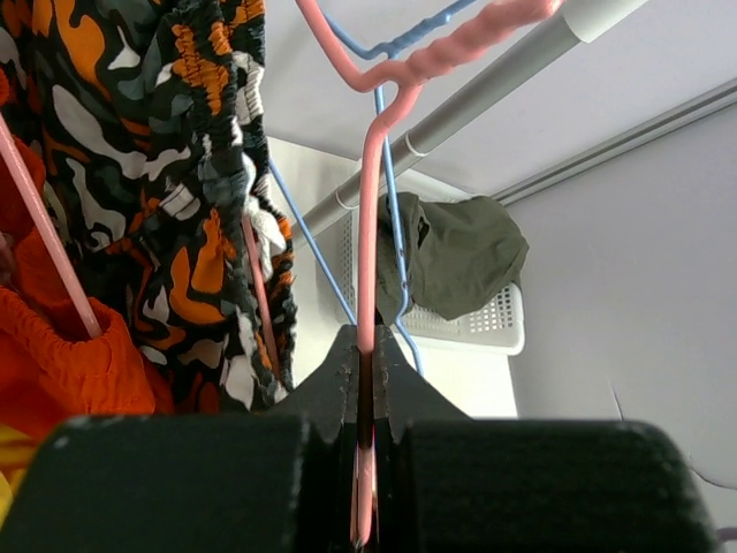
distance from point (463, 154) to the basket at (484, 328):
30.7 centimetres.
